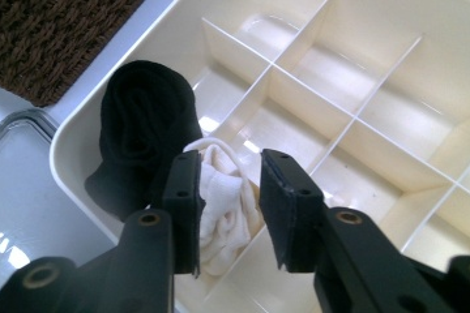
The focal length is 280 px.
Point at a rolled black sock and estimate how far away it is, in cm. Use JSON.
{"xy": [145, 131], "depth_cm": 15.3}
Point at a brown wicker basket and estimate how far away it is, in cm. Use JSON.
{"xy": [28, 39], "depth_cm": 19.8}
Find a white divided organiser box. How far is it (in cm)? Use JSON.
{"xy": [385, 118], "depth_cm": 19.8}
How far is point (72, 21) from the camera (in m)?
0.21
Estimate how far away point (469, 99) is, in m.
0.17
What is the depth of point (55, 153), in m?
0.15
